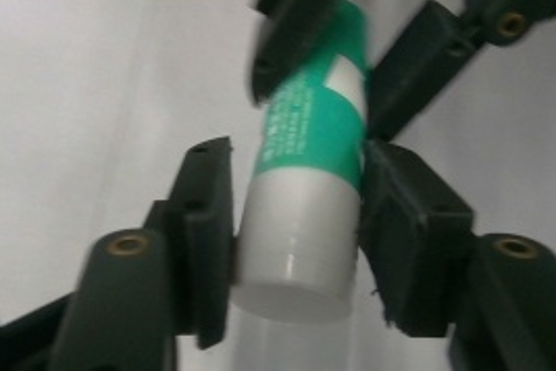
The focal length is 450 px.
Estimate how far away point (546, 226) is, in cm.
16.4
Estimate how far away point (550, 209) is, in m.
0.165
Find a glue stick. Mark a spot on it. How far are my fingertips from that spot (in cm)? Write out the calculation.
Where the fingertips would meet: at (286, 201), depth ≈ 10.8 cm
Glue stick: at (298, 246), depth ≈ 7.7 cm
Ahead = object depth - fingertip depth = 7.7 - 10.8 = -3.1 cm
Right of the fingertips ≈ 0.1 cm
Down from the fingertips ≈ 0.9 cm
Total distance = √(ahead² + right² + down²) = √((-3.1)² + 0.1² + 0.9²) = 3.2 cm
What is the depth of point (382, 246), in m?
0.079
